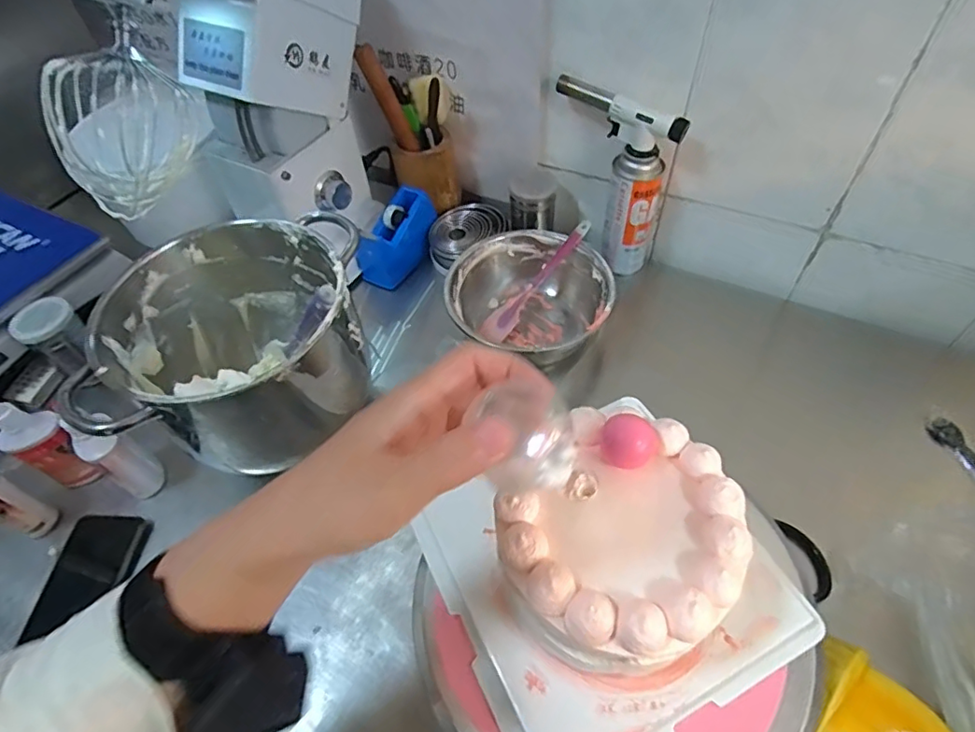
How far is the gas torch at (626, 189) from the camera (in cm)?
75.4
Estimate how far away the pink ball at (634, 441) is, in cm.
36.1
